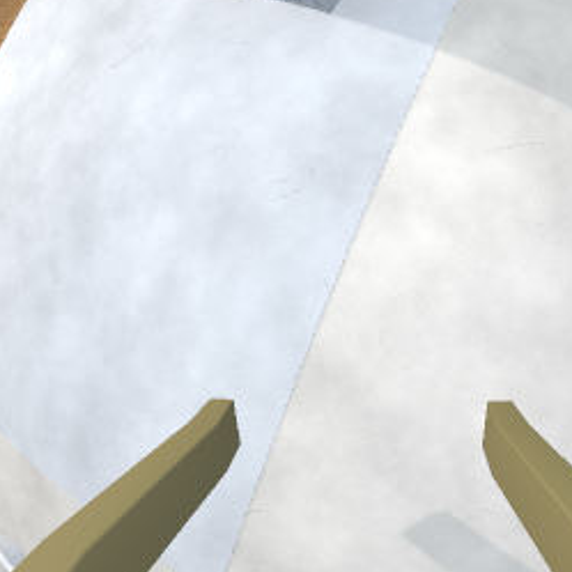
**Compared with the surface at <416, 400>, is the surface at <166, 157> farther from the camera? Answer yes or no.**
yes

**how far apart the surface at <79, 1> and the surface at <453, 295>
Report lengths in m. Tell me briefly.**
Around 0.321 meters.

**How far does the surface at <453, 295> lie from the point of view of this shot (m)? Answer in a sentence.**
The depth is 0.175 meters.

**Who is nearer to the camera, the surface at <79, 1> or the surface at <325, 306>? Answer in a sentence.**
That's the surface at <325, 306>.

**What is the Euclidean distance between the surface at <166, 157> and the surface at <157, 53> (m)? Tell me briefly.**
Roughly 0.068 meters in a straight line.

**i need the depth for the surface at <157, 53>
Report lengths in m. Answer in a sentence.**
It's about 0.229 meters away.

